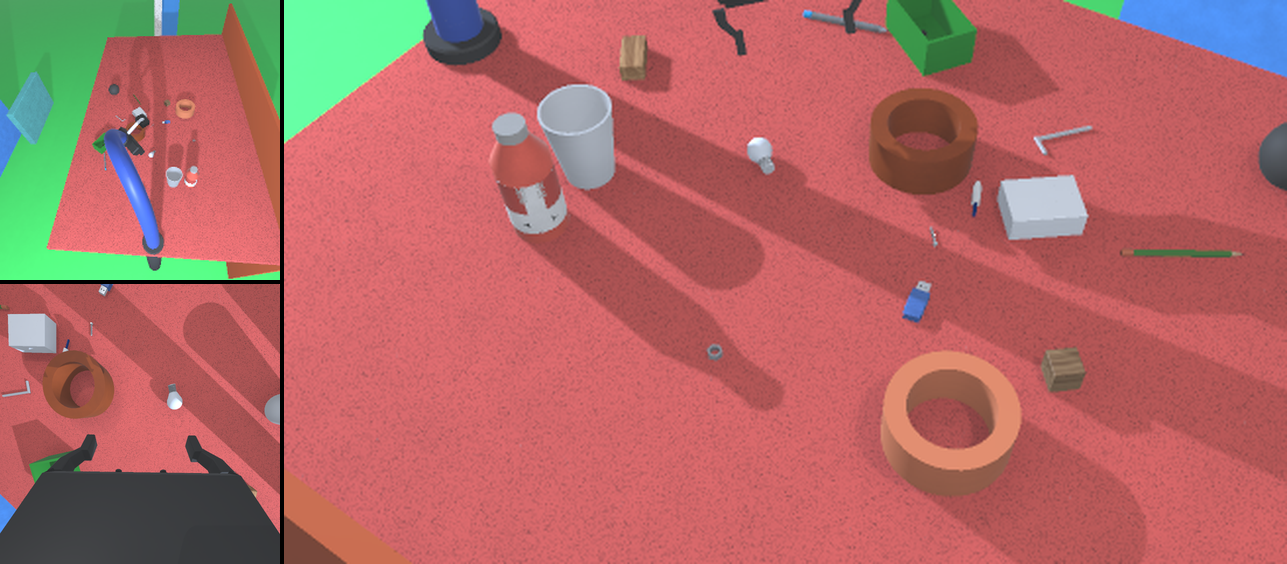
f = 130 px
I want to know how far the hex key at [19, 393] is from the camera. Give it in cm. Digits only.
=> 28.3
What's the range from the camera to the block at [32, 333] in cm? Digits only.
=> 24.1
Where along the depth axis is the bulb at [174, 398], counting from the camera in cm? Digits only.
=> 22.6
